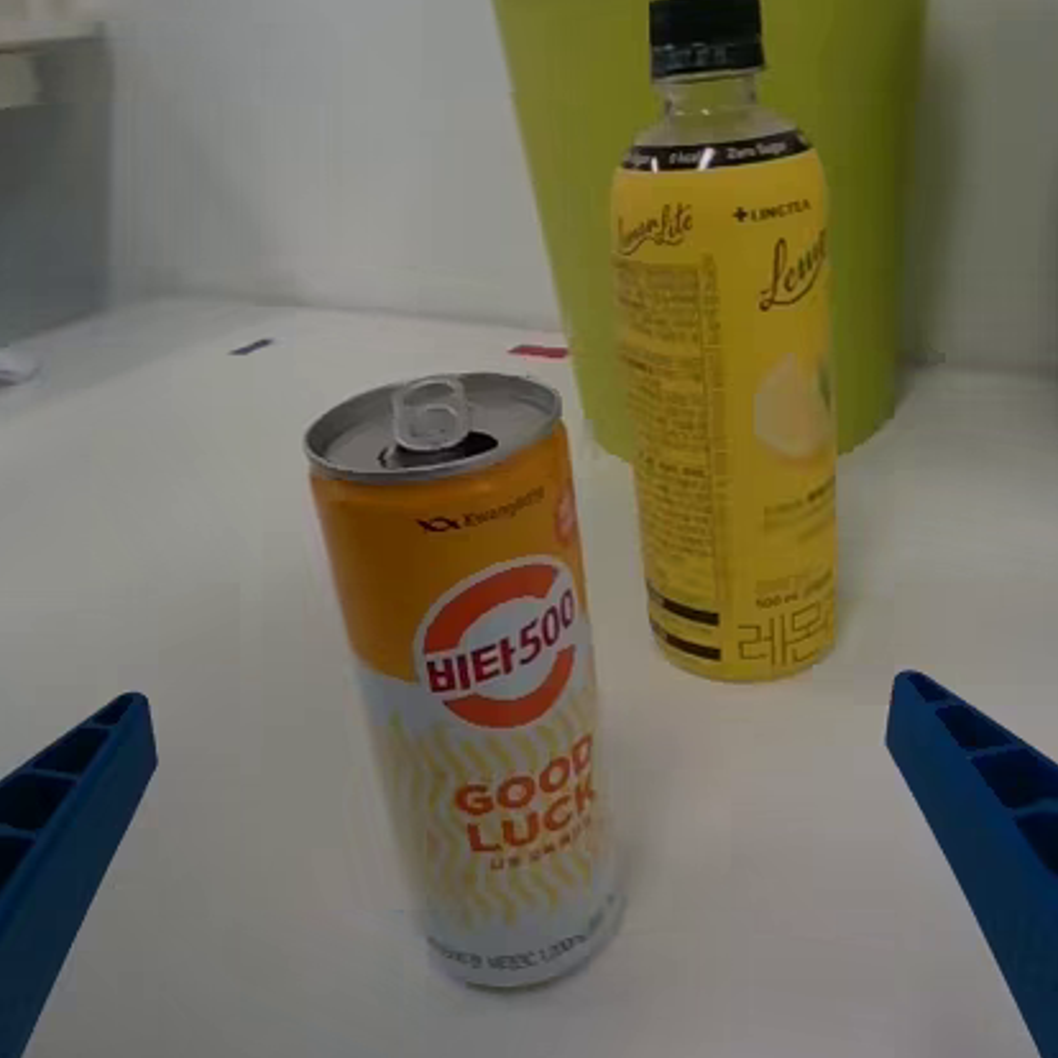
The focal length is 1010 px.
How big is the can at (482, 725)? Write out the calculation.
Real size ~ 13.9 cm
Edges: (424, 376), (526, 986)
Size in pixels = sqrt((526 - 424)**2 + (986 - 376)**2) = 618 px
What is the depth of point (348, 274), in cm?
82.4
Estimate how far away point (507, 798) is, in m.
0.21
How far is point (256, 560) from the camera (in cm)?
44.5
